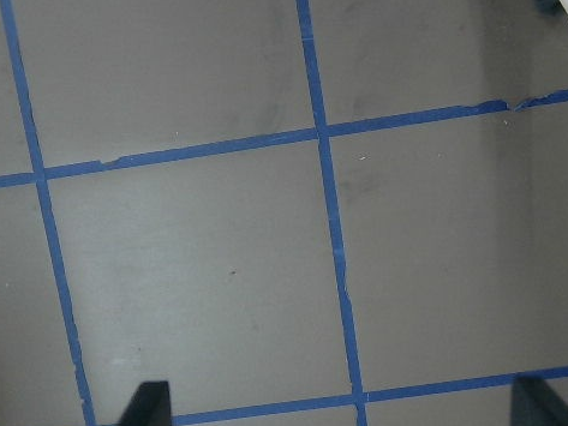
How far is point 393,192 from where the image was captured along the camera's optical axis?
1.538ft

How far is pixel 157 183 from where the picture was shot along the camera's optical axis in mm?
480

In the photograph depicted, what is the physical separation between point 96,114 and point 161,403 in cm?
38.1

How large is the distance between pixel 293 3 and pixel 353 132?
11.7 cm

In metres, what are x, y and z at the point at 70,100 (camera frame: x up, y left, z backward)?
(0.096, 0.181, -0.471)

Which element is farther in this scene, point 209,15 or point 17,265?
point 17,265

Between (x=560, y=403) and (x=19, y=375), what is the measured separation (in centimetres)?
50.9

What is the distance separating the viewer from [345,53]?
17.69 inches

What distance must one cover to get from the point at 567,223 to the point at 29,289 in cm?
47.2

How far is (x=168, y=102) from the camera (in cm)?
46.6

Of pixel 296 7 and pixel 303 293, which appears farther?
pixel 303 293

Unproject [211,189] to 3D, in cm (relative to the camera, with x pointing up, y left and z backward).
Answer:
(2.1, 6.2, -47.8)

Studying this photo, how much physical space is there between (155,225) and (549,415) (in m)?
0.402

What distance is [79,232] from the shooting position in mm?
493

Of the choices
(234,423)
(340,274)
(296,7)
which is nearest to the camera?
(296,7)

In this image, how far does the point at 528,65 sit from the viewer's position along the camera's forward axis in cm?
44.2

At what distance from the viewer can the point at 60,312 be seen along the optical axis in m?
0.508

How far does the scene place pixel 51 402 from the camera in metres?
0.525

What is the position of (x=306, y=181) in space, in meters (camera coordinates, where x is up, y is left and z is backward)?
(0.027, -0.019, -0.471)

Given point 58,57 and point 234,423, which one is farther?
point 234,423

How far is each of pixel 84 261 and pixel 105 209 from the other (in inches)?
2.00

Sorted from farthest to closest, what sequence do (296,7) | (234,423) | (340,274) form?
(234,423)
(340,274)
(296,7)

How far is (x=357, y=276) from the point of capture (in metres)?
0.484
